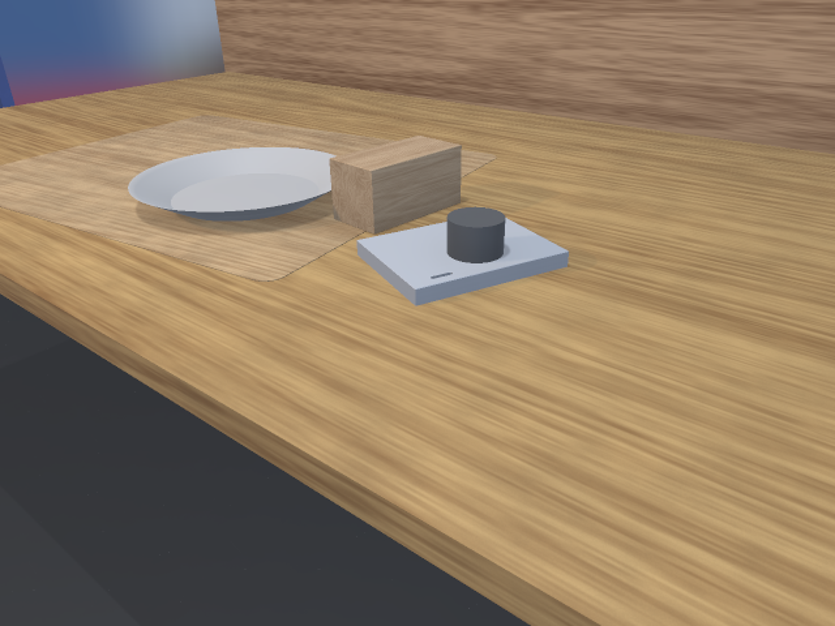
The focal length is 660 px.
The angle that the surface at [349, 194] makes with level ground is 90 deg.
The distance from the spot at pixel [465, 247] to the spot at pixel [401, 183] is 13 cm.
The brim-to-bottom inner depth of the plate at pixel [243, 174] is 2 cm.
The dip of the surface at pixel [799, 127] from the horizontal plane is 90 deg.
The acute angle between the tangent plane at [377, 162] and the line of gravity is 88 deg.
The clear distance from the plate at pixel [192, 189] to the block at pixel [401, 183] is 1 cm.
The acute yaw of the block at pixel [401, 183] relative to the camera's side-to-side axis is 45 deg.
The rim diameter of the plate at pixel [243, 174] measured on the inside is 23 cm.
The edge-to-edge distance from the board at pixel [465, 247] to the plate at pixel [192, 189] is 9 cm.
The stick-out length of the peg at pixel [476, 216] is 3 cm.
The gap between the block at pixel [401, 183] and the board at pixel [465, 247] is 4 cm.
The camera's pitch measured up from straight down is 61 deg.
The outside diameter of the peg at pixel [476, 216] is 5 cm.
